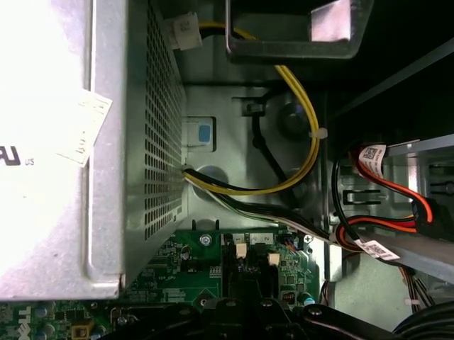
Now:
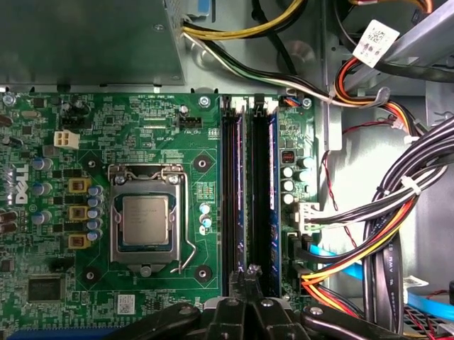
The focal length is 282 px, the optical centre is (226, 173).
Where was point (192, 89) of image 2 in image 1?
[193, 222]
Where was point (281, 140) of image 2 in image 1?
[282, 276]
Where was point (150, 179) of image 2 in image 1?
hidden
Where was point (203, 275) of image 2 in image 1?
out of view
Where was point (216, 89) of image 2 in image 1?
[217, 221]
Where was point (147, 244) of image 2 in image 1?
out of view
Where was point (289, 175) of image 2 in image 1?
hidden
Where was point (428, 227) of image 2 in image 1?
out of view
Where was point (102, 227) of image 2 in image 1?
out of view
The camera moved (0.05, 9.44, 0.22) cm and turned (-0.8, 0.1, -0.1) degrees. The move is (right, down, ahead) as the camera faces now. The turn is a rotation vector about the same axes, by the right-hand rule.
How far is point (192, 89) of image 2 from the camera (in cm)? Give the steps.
In image 1: (193, 222)
Lens distortion: small
With the camera's turn undone = (193, 222) rotated by (0.8, -0.1, 0.1) degrees = (192, 218)
Disparity in y = 218 - 89 = 129 px
Pixels from centre = 218 - 173 = 45 px
Depth = (focal length × move down - pixels from centre × move ahead) / disparity = (282 × 9.44 - 45 × 0.22) / 129 = (2662.08 - 9.9) / 129 = 2652.18 / 129 = 20.6 cm
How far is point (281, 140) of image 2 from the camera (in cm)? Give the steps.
In image 1: (282, 276)
Lens distortion: small
With the camera's turn undone = (282, 276) rotated by (0.8, -0.1, 0.1) degrees = (281, 272)
Disparity in y = 272 - 140 = 132 px
Pixels from centre = 272 - 173 = 99 px
Depth = (focal length × move down - pixels from centre × move ahead) / disparity = (282 × 9.44 - 99 × 0.22) / 132 = (2662.08 - 21.78) / 132 = 2640.3 / 132 = 20.0 cm
